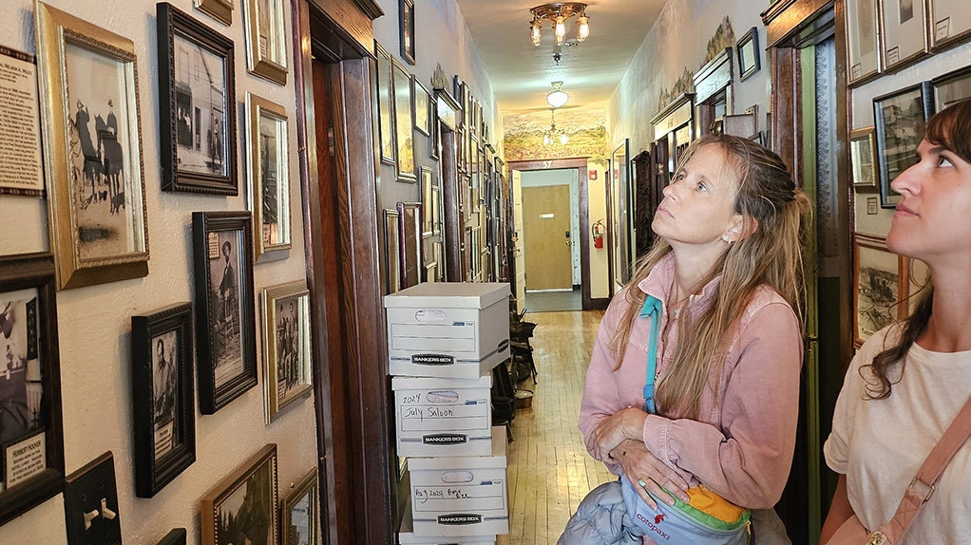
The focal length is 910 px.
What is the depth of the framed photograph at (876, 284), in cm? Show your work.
Edges: (858, 235), (856, 348)
Real size: about 34.2 cm
Apparent size = sqrt((858 - 856)^2 + (348 - 235)^2) = 113 px
Depth = focal length * real size / apparent size = 910 * 34.2 / 113 = 275.4 cm
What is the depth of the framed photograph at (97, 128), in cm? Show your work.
Edges: (83, 19), (103, 282)
Real size: about 33.5 cm
Apparent size = sqrt((103 - 83)^2 + (282 - 19)^2) = 264 px
Depth = focal length * real size / apparent size = 910 * 33.5 / 264 = 115.5 cm
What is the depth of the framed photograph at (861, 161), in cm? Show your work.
Edges: (861, 128), (864, 187)
Real size: about 18.4 cm
Apparent size = sqrt((864 - 861)^2 + (187 - 128)^2) = 59 px
Depth = focal length * real size / apparent size = 910 * 18.4 / 59 = 283.8 cm
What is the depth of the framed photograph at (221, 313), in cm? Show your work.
Edges: (219, 211), (227, 404)
Real size: about 35.3 cm
Apparent size = sqrt((227 - 219)^2 + (404 - 211)^2) = 193 px
Depth = focal length * real size / apparent size = 910 * 35.3 / 193 = 166.4 cm
